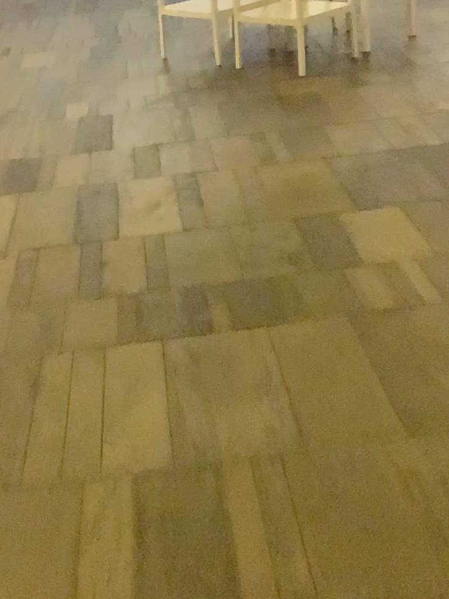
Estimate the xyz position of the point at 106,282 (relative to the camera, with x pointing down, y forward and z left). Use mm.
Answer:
(-50, 2913, 356)

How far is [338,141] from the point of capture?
401 cm

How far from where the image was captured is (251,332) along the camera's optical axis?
8.32 feet

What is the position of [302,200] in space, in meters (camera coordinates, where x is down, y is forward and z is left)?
(-0.35, 3.41, -0.27)

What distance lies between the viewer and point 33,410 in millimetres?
2286

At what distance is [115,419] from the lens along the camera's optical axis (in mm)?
2217

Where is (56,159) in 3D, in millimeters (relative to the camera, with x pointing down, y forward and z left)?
(-592, 4099, 712)

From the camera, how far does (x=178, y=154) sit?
4.00 m

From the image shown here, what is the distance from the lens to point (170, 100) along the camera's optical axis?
15.8 ft

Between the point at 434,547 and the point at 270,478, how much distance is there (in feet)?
1.23

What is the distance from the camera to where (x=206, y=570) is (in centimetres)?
172

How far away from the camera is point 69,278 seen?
297 centimetres

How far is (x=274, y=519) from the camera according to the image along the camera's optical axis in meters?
1.83
